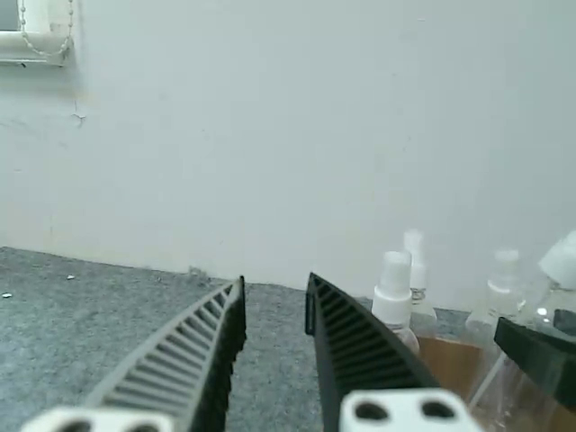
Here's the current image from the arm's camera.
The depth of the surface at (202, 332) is 0.10 metres.
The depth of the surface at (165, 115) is 0.48 metres.
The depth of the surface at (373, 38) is 0.42 metres.
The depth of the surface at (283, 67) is 0.44 metres.
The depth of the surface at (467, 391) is 0.33 metres.
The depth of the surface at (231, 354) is 0.11 metres.
